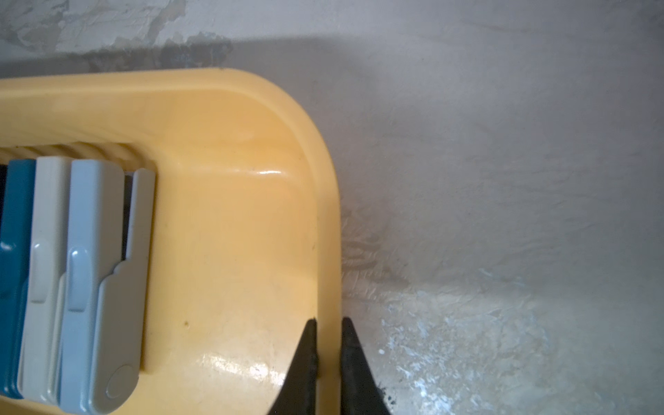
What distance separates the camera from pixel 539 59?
0.137 m

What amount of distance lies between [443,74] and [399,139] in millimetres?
46

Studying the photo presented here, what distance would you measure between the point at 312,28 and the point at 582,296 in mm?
222

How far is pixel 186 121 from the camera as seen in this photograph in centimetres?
12.1

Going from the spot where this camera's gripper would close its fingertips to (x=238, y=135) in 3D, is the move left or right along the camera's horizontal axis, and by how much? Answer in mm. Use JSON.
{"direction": "left", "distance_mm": 51}

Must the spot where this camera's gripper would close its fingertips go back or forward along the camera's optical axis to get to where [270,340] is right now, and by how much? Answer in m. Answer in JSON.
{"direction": "forward", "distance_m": 0.052}

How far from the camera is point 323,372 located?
77 mm

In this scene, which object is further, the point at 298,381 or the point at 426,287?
the point at 426,287

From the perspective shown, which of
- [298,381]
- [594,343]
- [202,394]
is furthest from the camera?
[202,394]

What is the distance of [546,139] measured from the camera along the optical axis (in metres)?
0.134

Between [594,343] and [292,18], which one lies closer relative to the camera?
[594,343]

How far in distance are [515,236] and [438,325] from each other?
0.065 meters

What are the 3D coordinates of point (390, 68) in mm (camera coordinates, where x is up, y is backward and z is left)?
(82, -151, -41)

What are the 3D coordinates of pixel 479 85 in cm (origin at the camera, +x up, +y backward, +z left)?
(6.8, -14.1, -9.2)

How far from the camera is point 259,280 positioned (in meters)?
0.150

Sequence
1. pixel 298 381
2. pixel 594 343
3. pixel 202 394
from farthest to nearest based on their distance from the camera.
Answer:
pixel 202 394
pixel 594 343
pixel 298 381

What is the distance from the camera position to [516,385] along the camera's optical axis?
129 mm

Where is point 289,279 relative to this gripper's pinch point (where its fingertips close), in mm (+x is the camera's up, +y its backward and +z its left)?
(8, -51, 25)

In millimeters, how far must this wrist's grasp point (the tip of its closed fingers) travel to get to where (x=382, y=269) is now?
61

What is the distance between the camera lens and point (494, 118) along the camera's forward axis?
139 mm

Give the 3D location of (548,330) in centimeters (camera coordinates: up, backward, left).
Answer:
(-6.4, -12.8, -12.2)

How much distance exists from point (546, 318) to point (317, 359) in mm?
135

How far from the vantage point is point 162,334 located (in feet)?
0.518

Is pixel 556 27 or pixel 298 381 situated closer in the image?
pixel 298 381

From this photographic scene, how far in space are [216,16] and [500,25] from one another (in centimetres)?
19.5

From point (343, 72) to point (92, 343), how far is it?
21.2cm

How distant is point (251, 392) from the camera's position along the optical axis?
0.485 feet
